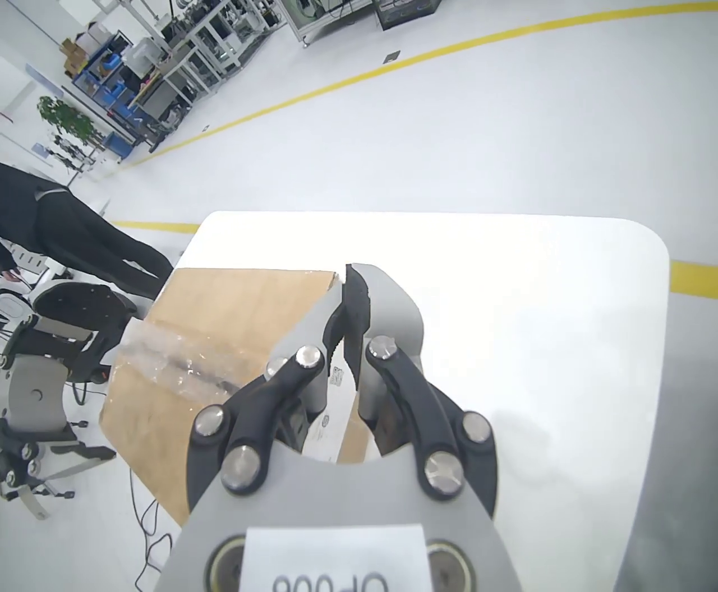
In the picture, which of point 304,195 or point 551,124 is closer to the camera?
point 551,124

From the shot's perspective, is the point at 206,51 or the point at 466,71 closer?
the point at 466,71

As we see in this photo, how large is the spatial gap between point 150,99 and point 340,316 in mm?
5828

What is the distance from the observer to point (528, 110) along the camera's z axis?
115.8 cm

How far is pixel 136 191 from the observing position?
150.06 inches

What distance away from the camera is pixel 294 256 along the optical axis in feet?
1.760

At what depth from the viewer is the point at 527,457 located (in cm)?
24.2

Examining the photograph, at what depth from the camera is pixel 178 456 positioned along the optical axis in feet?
0.762

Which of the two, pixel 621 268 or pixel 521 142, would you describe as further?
pixel 521 142

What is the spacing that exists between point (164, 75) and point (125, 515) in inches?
209.41

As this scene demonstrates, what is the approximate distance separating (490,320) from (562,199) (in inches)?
37.24

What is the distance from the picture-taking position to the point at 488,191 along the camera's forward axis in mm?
1096

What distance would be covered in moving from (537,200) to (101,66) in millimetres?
6666

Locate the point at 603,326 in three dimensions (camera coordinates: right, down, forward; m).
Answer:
(0.252, 0.040, 0.251)

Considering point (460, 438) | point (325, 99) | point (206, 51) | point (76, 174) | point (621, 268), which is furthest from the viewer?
point (76, 174)

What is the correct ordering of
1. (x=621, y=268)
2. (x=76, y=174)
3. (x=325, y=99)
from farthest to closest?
1. (x=76, y=174)
2. (x=325, y=99)
3. (x=621, y=268)

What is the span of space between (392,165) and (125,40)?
5.936 metres

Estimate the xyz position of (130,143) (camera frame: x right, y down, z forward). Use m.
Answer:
(-4.148, -2.714, 4.824)

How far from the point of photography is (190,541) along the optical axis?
46 mm

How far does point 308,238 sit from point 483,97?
4.617ft

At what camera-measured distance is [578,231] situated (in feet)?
0.970

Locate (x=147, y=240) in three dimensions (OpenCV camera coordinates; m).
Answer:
(-2.127, -0.481, 2.751)

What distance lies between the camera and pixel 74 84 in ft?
13.048
